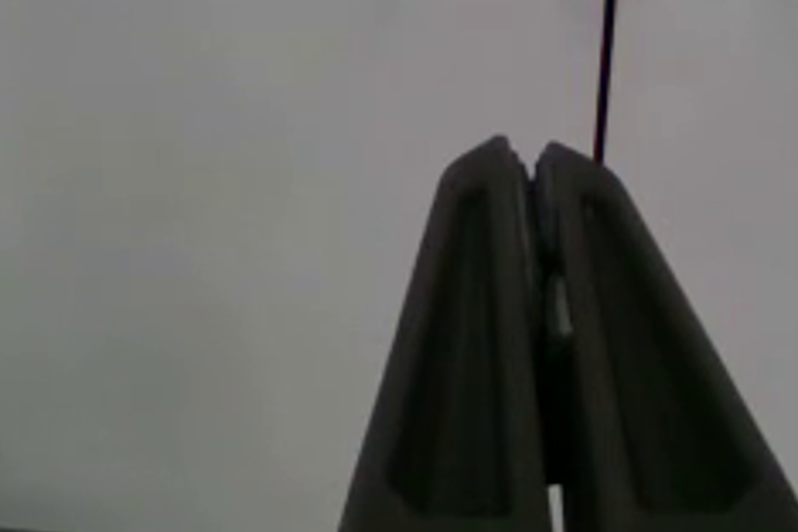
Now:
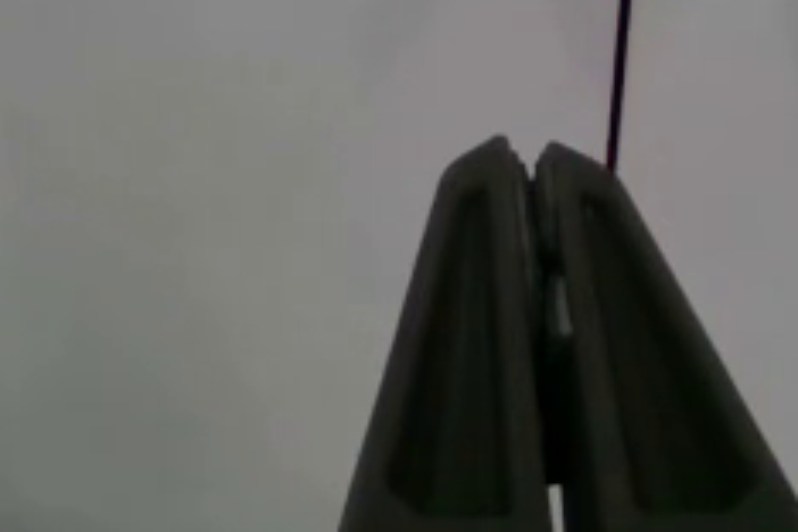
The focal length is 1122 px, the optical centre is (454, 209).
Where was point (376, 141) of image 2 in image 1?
[376, 101]
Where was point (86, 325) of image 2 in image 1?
[97, 285]
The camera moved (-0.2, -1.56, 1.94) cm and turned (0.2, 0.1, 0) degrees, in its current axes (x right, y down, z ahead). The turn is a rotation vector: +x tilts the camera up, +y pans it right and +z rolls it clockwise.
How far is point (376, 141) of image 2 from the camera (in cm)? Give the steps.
In image 1: (376, 101)
Lens distortion: small
With the camera's turn undone = (376, 101) rotated by (-0.2, -0.1, 0) degrees = (374, 105)
Parallax in y = 105 - 141 = -36 px
Pixels from centre = 105 - 209 = -104 px
Depth = (focal length × move down - pixels from centre × move ahead) / parallax = (1122 × (-1.56) - (-104) × 1.94) / (-36) = (-1750.32 - (-201.76)) / (-36) = -1548.56 / (-36) = 43.0 cm
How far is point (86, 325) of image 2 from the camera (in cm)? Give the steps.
In image 1: (97, 285)
Lens distortion: small
With the camera's turn undone = (97, 285) rotated by (-0.2, -0.1, 0) degrees = (95, 289)
Parallax in y = 289 - 325 = -36 px
Pixels from centre = 289 - 209 = 80 px
Depth = (focal length × move down - pixels from centre × move ahead) / parallax = (1122 × (-1.56) - 80 × 1.94) / (-36) = (-1750.32 - 155.2) / (-36) = -1905.52 / (-36) = 52.9 cm
